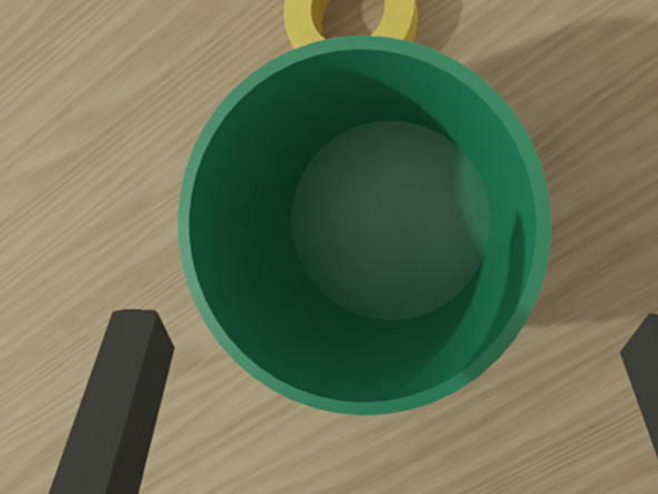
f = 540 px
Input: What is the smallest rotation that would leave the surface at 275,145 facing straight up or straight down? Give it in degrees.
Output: 83
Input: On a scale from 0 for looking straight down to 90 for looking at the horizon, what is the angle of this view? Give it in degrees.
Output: 14
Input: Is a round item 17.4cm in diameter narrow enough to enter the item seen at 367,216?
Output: no
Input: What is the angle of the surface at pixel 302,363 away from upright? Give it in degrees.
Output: 2
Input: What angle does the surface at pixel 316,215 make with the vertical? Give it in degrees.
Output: 90
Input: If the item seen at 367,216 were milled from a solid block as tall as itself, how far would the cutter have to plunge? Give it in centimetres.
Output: 8.2
